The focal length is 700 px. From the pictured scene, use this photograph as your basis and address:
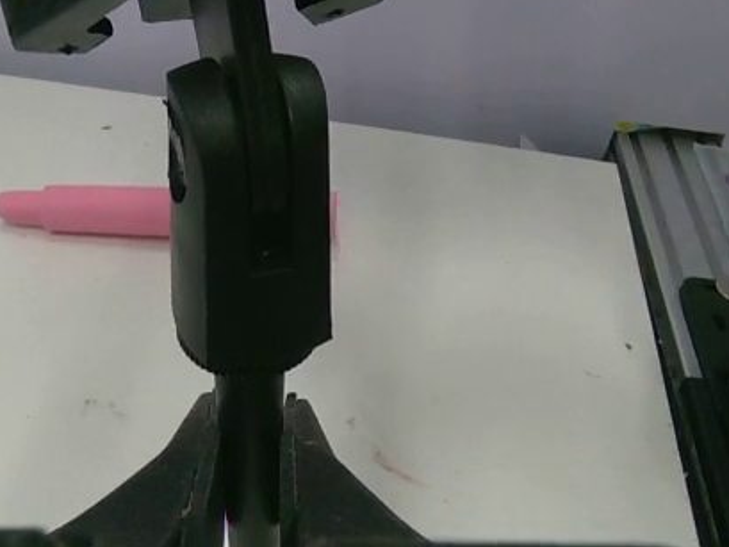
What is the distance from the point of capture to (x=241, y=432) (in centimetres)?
11.2

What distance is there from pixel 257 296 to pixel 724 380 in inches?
16.32

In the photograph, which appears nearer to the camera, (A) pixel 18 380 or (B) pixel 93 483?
(B) pixel 93 483

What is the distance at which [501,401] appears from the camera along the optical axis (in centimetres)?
41.0

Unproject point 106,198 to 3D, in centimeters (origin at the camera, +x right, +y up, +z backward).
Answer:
(-17.5, 5.1, -46.3)

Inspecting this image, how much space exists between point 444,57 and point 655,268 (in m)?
0.254

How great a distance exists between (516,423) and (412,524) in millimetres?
93

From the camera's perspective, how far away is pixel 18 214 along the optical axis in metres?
0.462

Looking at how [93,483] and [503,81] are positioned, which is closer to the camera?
[93,483]

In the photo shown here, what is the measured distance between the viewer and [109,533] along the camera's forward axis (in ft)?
0.243

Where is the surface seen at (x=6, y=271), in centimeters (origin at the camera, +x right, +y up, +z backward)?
(-23.6, 0.2, -43.9)

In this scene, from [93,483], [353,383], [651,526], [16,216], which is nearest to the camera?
[93,483]

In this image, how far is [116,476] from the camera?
0.339 metres

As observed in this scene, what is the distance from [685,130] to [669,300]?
0.232 metres

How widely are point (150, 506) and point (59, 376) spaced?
333mm

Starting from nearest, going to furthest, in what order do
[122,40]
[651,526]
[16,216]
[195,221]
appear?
[195,221] → [651,526] → [16,216] → [122,40]

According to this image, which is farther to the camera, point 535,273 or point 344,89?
point 344,89

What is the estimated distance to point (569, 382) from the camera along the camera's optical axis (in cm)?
42.9

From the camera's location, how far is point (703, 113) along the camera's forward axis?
2.126ft

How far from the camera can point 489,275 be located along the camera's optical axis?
494 millimetres

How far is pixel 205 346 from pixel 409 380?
326 mm

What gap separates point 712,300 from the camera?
491 millimetres

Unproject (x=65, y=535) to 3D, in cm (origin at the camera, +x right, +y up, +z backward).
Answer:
(-3.4, -3.0, -7.4)
